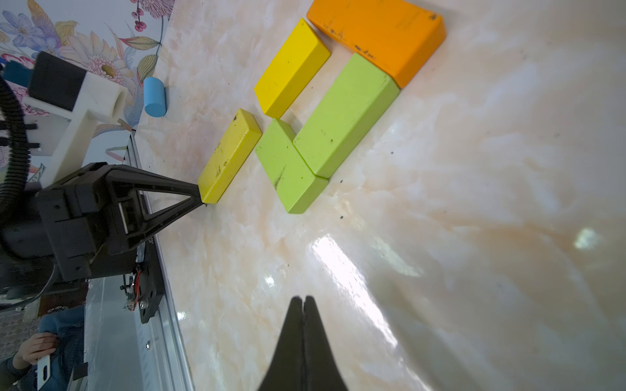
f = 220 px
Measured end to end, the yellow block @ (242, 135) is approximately 9.3 cm.
